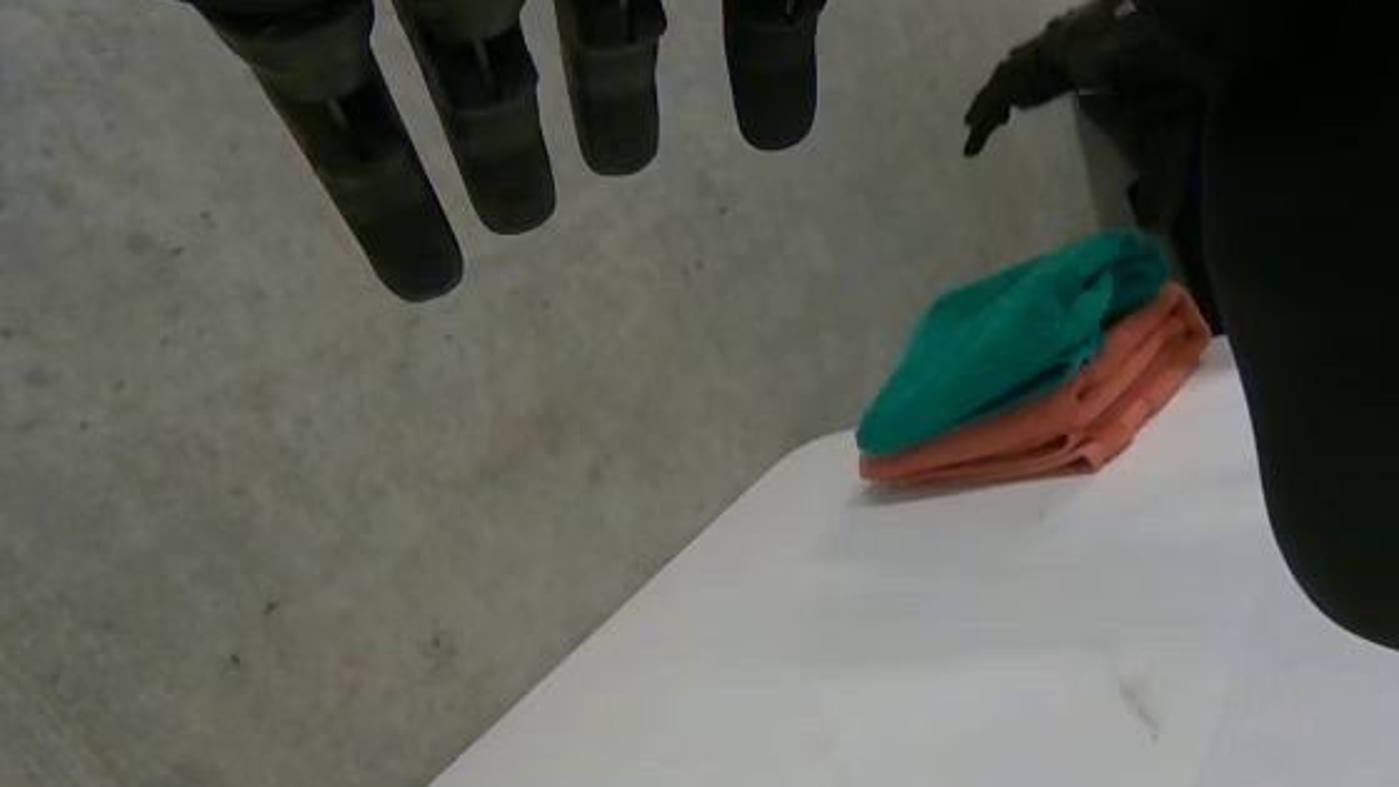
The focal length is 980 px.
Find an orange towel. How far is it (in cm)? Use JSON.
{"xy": [1090, 418], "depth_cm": 61.7}
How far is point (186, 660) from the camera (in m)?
0.604
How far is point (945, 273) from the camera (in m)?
1.295
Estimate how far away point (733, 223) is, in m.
1.013
